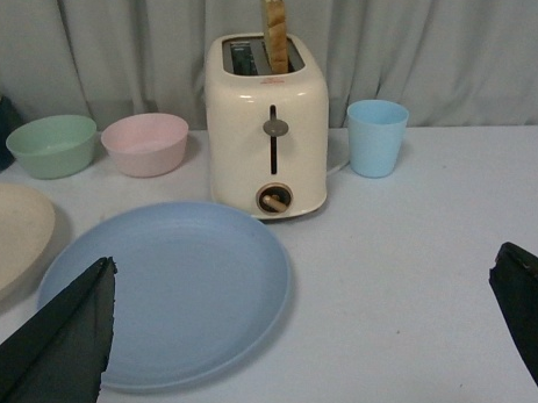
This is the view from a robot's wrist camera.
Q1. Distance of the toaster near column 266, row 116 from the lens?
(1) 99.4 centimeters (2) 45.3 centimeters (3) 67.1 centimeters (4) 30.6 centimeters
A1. 2

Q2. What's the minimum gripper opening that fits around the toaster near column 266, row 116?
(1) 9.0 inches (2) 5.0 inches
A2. 2

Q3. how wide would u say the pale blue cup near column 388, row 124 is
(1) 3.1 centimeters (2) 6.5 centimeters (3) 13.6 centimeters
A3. 2

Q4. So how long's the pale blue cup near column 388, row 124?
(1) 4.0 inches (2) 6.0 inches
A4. 1

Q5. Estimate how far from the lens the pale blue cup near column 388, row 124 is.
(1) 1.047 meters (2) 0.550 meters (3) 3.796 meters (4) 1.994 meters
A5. 2

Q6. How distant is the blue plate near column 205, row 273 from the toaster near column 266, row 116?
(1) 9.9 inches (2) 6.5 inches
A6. 2

